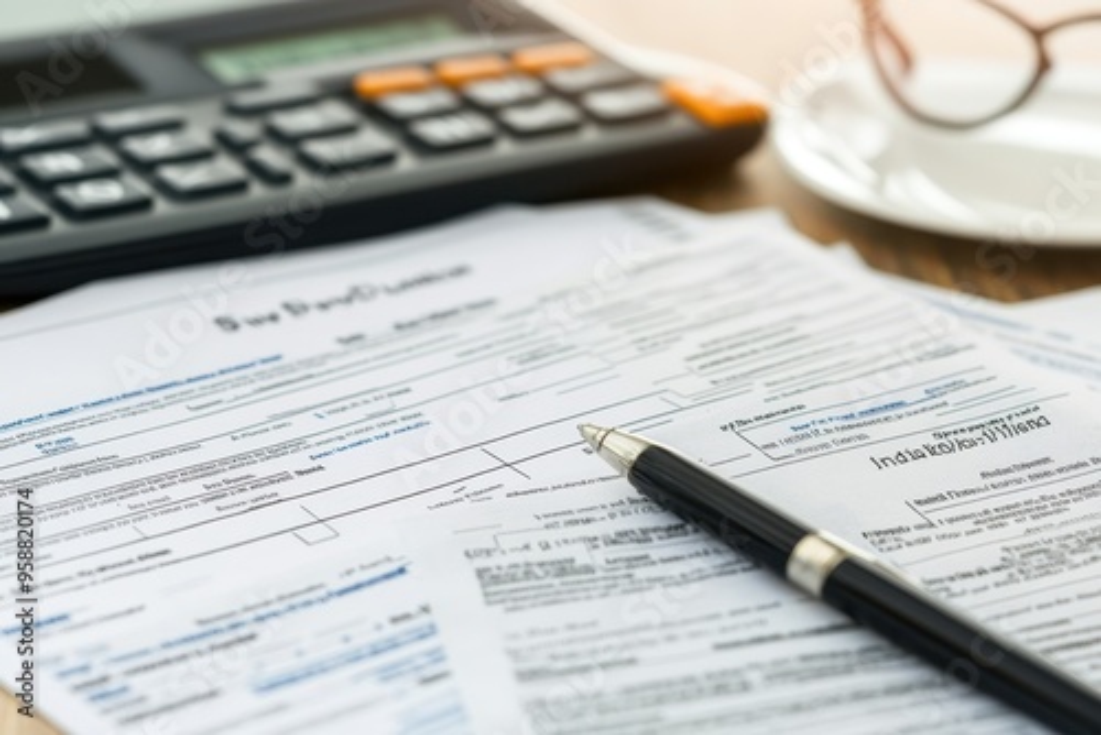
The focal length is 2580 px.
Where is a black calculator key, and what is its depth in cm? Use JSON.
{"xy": [102, 196], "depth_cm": 36.8}
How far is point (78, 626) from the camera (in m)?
0.299
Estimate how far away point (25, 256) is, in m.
0.358
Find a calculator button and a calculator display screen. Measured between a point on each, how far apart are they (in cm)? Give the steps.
Calculator button: at (714, 104), depth ≈ 40.9 cm
Calculator display screen: at (324, 47), depth ≈ 42.6 cm
Offset in the image plane ≈ 6.4 cm
Depth offset = 42.6 - 40.9 = 1.7 cm
Distance = √(offset in the image plane² + depth offset²) = √(6.4² + 1.7²) = 6.6 cm
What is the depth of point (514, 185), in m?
0.392
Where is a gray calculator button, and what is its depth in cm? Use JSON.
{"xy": [69, 166], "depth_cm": 37.3}
